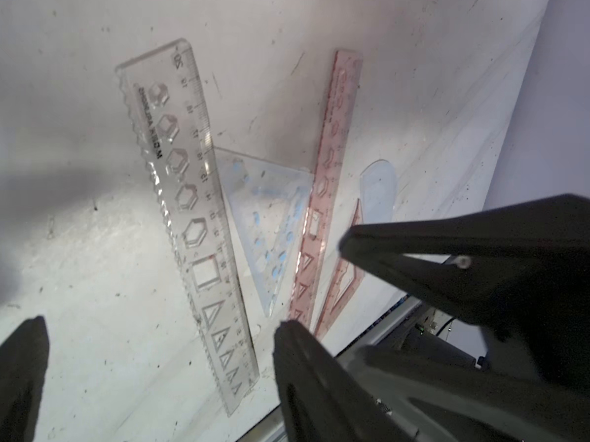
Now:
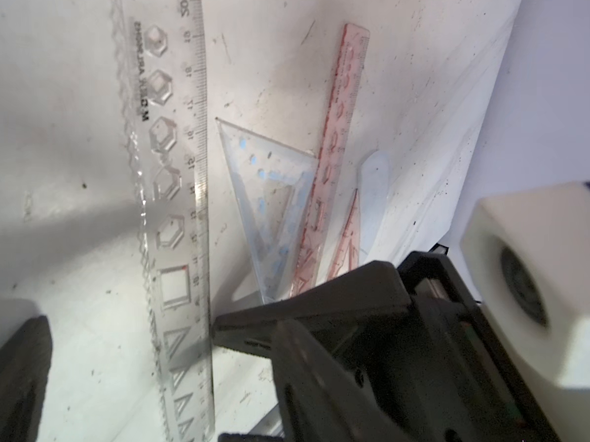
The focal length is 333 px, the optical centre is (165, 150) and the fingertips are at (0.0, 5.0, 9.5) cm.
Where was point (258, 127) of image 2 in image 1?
[251, 150]
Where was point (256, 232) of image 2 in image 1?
[252, 242]
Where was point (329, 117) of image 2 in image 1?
[323, 135]
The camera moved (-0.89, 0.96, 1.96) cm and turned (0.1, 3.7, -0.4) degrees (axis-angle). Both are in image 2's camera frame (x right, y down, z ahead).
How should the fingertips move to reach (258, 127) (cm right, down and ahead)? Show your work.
Same point in image 1: (251, 150)
Lens distortion: small
Without the rotation = (251, 150) rotated by (-0.1, -3.7, 0.4) degrees = (228, 151)
Disparity in x = 228 - 258 = -30 px
Pixels from centre = 228 - 165 = 63 px
Depth = (focal length * move right - pixels from centre * move ahead) / disparity = (333 * (-0.89) - 63 * 1.96) / (-30) = (-296.37 - 123.48) / (-30) = -419.85 / (-30) = 14.0 cm
Right of the camera = (x - centre x) * depth / focal length = (258 - 165) * 14.0 / 333 = 3.9 cm
Down from the camera = (y - centre y) * depth / focal length = (127 - 150) * 14.0 / 333 = -1.0 cm
From the fingertips = (right, down, depth) - fingertips = (3.9, -1.0, 14.0) - (0.0, 5.0, 9.5) = (3.9, -6.0, 4.5) cm
Would closing now pinch that exact spot? no
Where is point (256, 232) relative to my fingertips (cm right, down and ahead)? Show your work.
Same point in image 1: (252, 242)
Lens distortion: small
Without the rotation = (252, 242) rotated by (-0.1, -3.7, 0.4) degrees = (229, 242)
Disparity in x = 229 - 256 = -27 px
Pixels from centre = 229 - 165 = 64 px
Depth = (focal length * move right - pixels from centre * move ahead) / disparity = (333 * (-0.89) - 64 * 1.96) / (-27) = (-296.37 - 125.44) / (-27) = -421.81 / (-27) = 15.6 cm
Right of the camera ≈ 4.3 cm
Down from the camera ≈ 3.6 cm
From the fingertips = (right, down, depth) - fingertips = (4.3, 3.6, 15.6) - (0.0, 5.0, 9.5) = (4.3, -1.4, 6.1) cm
Would closing now pinch that exact spot? no
